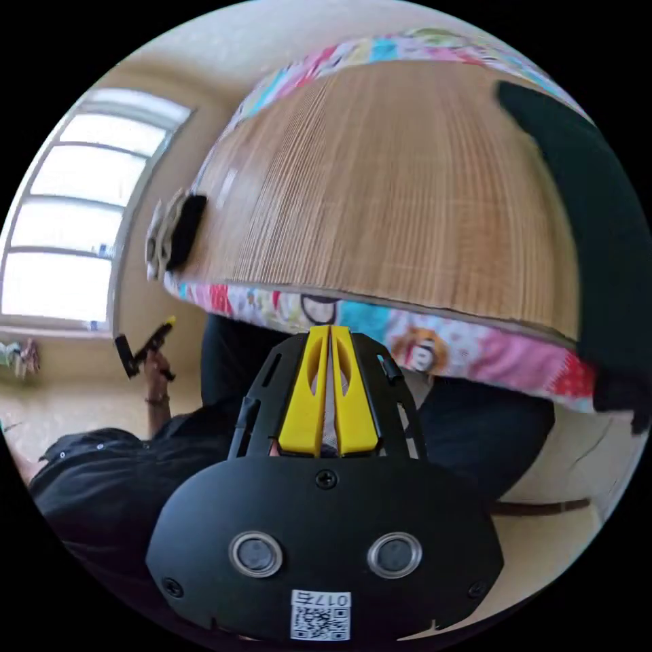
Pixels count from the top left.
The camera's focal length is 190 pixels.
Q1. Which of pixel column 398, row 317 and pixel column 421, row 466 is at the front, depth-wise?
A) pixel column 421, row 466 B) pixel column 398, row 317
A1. A

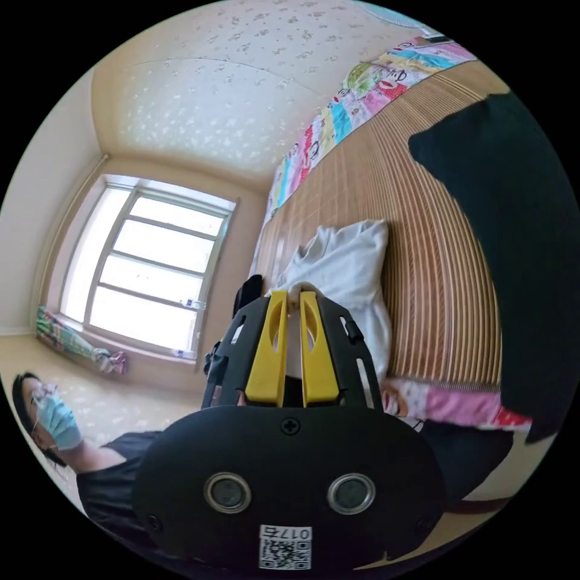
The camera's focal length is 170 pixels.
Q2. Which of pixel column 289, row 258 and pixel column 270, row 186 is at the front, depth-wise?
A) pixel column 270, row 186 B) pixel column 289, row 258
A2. B

